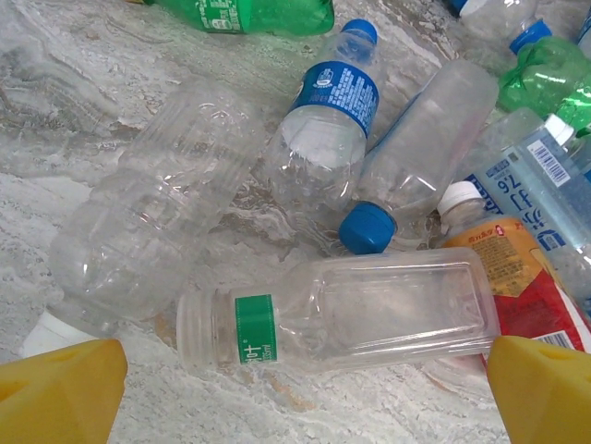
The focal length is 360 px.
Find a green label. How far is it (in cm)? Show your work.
Pixel: (255, 319)
Endpoints: (252, 296), (258, 362)
Size in pixels = sqrt((258 - 252)^2 + (362 - 296)^2) = 66 px
Actual size ≈ 3.3 cm
Depth = focal length * actual size / size in pixels = 360 * 3.3 / 66 = 18.0 cm
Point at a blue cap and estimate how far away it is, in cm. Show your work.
Pixel: (367, 228)
Endpoints: (347, 216), (387, 245)
Size in pixels = sqrt((387 - 347)^2 + (245 - 216)^2) = 49 px
Actual size ≈ 3.0 cm
Depth = focal length * actual size / size in pixels = 360 * 3.0 / 49 = 22.0 cm
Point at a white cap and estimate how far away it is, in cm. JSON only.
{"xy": [52, 335], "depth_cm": 15.5}
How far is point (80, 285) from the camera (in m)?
0.16
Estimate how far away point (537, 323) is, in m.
0.19
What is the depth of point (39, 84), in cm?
24.0
